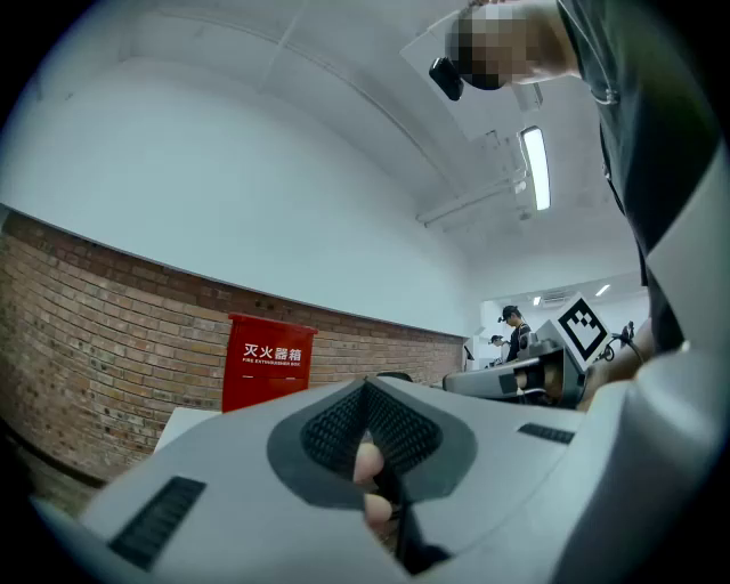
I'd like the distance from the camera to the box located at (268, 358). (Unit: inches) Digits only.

22.7

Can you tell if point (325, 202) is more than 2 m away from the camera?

No.

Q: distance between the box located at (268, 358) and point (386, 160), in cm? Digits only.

217.4

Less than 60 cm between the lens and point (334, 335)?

No.

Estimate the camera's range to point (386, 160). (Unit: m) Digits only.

1.686

